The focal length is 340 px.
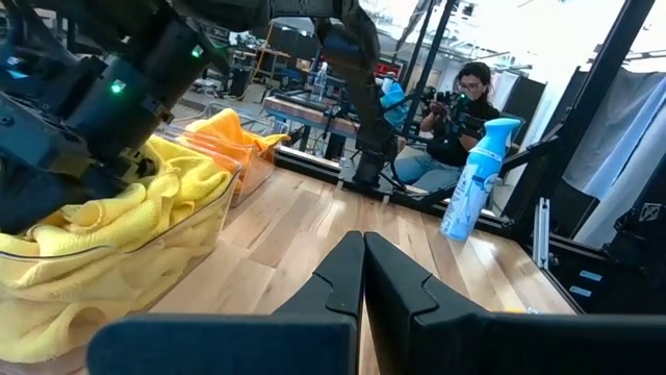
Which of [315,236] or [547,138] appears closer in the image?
[315,236]

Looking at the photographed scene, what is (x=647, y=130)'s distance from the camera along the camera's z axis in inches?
95.34

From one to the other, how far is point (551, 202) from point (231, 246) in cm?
66.9

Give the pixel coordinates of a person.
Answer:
(476, 107)

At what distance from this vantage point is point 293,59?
404.2 centimetres

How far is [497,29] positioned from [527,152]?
394.3cm

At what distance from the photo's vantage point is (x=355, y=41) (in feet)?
1.521

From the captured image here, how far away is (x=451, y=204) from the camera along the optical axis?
2.184ft

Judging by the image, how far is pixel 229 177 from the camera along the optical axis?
1.272 feet

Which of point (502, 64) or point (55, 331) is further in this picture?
point (502, 64)

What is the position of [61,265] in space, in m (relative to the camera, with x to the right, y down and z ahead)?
(-0.165, 0.045, 0.201)

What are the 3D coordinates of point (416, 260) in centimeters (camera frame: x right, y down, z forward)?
(13.0, 11.2, 54.0)

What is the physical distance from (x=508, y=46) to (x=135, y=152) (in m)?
4.563

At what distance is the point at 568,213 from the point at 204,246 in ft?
10.562

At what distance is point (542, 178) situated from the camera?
27.83 inches

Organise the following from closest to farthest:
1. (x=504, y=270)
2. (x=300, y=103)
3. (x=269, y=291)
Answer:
(x=269, y=291) < (x=504, y=270) < (x=300, y=103)

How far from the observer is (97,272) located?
0.233 metres

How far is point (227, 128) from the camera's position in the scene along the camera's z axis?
0.541 metres
